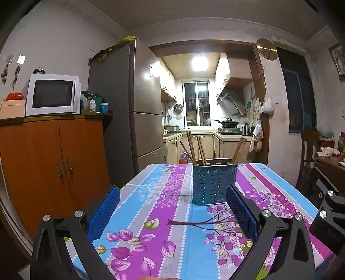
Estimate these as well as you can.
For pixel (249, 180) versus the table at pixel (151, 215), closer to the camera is the table at pixel (151, 215).
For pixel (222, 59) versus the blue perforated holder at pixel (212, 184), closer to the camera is the blue perforated holder at pixel (212, 184).
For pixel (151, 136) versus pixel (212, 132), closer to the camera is pixel (151, 136).
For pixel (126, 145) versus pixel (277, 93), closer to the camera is pixel (126, 145).
